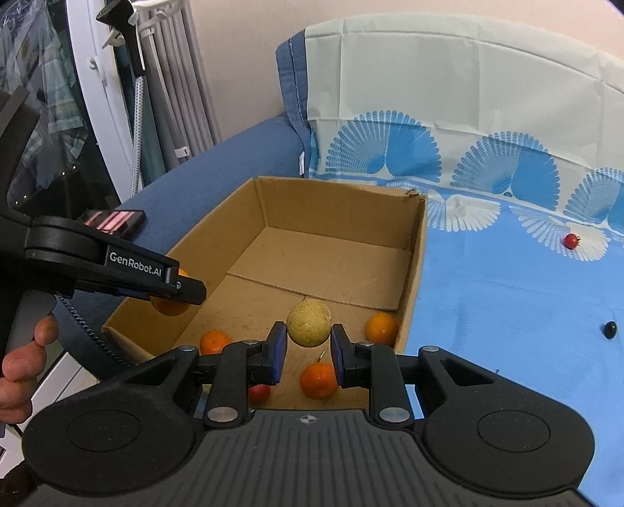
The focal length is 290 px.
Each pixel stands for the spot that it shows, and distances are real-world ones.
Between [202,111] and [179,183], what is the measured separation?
0.647m

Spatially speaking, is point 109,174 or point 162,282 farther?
point 109,174

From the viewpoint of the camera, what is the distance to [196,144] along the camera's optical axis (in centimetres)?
93.1

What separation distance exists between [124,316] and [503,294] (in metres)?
0.515

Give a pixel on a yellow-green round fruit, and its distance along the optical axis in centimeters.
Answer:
[309,322], 14.0 centimeters

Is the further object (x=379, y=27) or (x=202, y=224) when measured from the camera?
(x=379, y=27)

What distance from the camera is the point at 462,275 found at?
0.423 metres

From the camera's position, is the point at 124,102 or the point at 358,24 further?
the point at 124,102

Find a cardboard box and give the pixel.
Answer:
(413, 273)

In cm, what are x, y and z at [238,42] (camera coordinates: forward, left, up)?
(75.4, 23.8, 73.2)

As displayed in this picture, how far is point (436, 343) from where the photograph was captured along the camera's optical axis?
346mm

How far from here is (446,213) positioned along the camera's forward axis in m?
0.543

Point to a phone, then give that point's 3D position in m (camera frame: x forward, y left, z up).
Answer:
[113, 220], at (0.341, 0.274, 0.057)

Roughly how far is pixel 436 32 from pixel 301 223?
510mm

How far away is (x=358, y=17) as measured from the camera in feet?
1.608

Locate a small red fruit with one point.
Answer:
(571, 241)

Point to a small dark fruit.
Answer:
(610,330)

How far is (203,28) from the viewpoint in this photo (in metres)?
0.746

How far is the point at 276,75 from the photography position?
31.41 inches

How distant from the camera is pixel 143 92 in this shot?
0.630 meters

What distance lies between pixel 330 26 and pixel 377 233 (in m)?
0.518

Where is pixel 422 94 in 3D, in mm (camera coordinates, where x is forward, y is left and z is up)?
(516, -242, 354)
